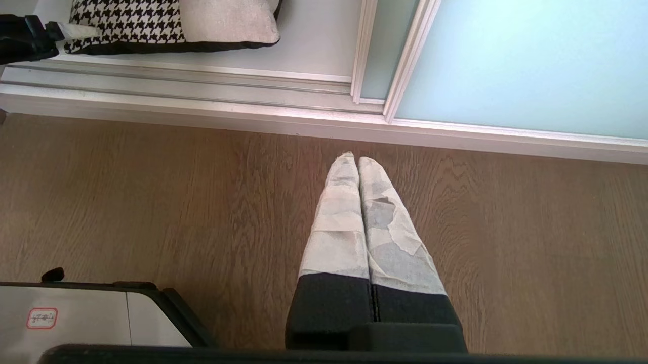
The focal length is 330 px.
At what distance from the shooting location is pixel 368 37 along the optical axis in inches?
19.25

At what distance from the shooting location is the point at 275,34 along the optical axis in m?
0.580

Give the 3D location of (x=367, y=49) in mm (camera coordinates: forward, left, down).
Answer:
(513, -65, -211)

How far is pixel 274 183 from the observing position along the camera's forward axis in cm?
69.1

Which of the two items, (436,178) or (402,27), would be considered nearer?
(402,27)

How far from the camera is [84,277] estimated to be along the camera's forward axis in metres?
0.635

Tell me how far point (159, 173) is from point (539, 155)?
0.829 m

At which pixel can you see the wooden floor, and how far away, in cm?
(152, 201), 67.6 cm

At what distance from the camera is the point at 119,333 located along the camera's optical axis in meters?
0.384

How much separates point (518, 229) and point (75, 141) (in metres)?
0.972

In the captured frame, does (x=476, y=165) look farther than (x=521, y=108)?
Yes

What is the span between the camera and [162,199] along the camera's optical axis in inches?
26.69

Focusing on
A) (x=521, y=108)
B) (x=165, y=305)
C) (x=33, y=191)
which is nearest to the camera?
(x=165, y=305)

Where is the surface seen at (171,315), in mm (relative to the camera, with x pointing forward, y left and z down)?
(398, 190, 164)

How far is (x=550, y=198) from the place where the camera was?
69.0cm

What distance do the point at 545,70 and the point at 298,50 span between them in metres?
0.449

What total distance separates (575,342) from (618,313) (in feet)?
0.354

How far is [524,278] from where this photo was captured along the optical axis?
0.648 m
